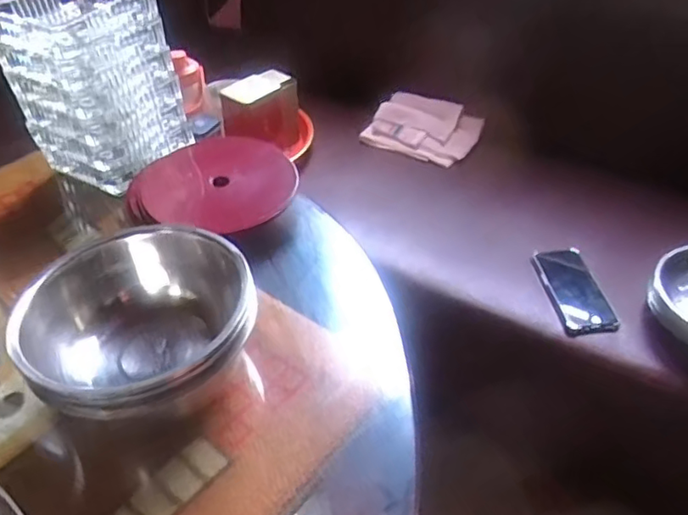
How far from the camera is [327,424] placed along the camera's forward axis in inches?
19.56

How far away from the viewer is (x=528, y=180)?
110.8 centimetres

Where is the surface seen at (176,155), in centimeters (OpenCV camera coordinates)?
(-24.8, -15.1, 86.1)

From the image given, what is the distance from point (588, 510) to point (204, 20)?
5.408 ft

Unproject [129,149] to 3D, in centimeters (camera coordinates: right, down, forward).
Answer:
(-27.5, -13.9, 74.4)

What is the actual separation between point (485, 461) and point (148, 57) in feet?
2.74

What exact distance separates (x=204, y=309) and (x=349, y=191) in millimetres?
644

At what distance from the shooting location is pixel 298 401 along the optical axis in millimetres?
517

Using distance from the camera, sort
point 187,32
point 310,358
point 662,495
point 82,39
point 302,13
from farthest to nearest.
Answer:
point 187,32
point 302,13
point 662,495
point 82,39
point 310,358

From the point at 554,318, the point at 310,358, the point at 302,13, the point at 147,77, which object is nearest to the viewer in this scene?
the point at 310,358

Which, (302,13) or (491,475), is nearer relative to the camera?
(491,475)

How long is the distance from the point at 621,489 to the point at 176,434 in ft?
2.74

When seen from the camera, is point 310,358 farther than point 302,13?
No

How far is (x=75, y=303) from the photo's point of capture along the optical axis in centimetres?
47.8

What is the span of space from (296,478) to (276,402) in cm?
7.4

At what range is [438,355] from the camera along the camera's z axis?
101.6 cm

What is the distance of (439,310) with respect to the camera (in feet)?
3.28

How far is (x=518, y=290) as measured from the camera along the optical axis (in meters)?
0.91

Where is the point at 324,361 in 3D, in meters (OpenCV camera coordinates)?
(-0.018, 0.097, 0.547)

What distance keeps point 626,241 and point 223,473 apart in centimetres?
75.7

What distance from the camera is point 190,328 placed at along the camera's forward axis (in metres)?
0.54

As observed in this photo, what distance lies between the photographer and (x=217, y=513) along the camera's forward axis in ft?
1.45
